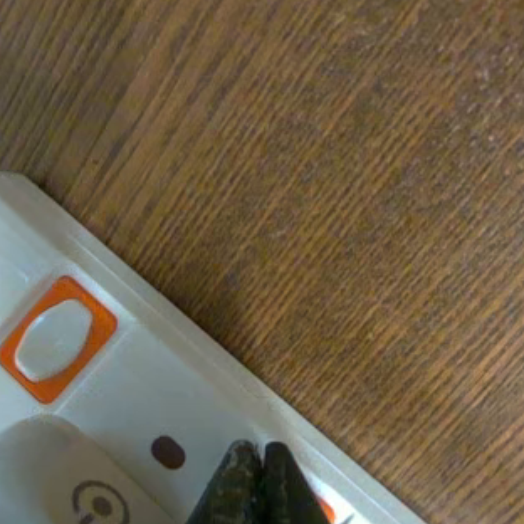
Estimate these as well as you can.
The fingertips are 2.7 cm off the work surface.
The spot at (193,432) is 2.4 cm above the work surface.
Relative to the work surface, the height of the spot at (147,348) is 2.2 cm.
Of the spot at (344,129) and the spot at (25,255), the spot at (344,129) is lower.
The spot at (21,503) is 5.3 cm above the work surface.
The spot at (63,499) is 4.9 cm above the work surface.
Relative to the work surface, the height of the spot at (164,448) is 2.5 cm.
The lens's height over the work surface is 11.3 cm.
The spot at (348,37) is 0.0 cm above the work surface.
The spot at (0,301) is 2.5 cm above the work surface.
